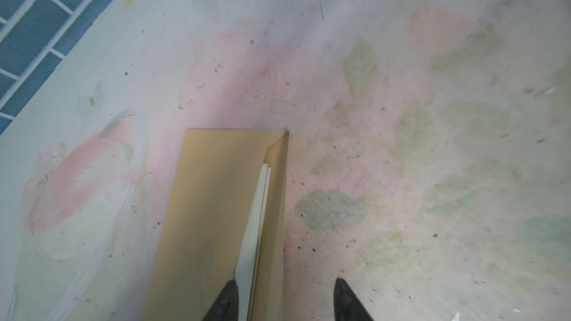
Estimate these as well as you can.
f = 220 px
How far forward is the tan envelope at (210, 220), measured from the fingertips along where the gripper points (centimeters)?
9.1 cm along the approach axis.

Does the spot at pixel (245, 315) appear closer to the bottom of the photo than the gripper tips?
Yes.

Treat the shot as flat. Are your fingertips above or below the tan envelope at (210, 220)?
In the shot, the fingertips are below the tan envelope at (210, 220).

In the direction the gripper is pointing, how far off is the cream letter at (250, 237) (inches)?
The cream letter at (250, 237): 2.9 in.

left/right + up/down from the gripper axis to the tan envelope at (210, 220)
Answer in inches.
In the gripper's frame, pointing the fingers straight at the tan envelope at (210, 220) calls for a shift of 2.5 in to the left and 1.6 in down.

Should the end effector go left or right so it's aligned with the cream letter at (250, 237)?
Left, that's it.

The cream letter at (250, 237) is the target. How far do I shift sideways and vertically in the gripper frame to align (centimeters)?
It's 2.6 cm to the left and 4.3 cm down in the gripper's frame.

